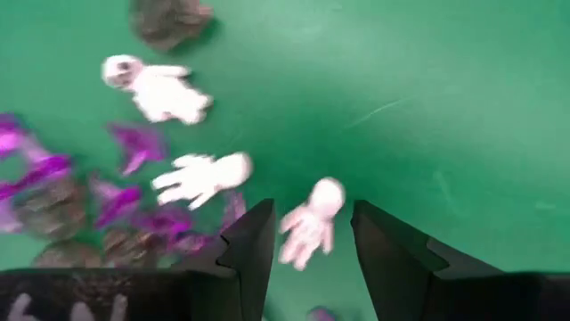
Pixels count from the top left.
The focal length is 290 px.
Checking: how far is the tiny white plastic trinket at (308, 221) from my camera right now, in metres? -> ~0.112 metres
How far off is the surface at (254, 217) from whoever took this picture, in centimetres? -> ~8.7 centimetres
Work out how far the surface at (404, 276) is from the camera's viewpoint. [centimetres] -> ~6.6 centimetres
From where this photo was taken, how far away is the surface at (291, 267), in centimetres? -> ~12.2 centimetres
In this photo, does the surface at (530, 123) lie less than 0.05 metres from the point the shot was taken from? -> no
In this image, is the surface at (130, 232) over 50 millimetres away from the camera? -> yes
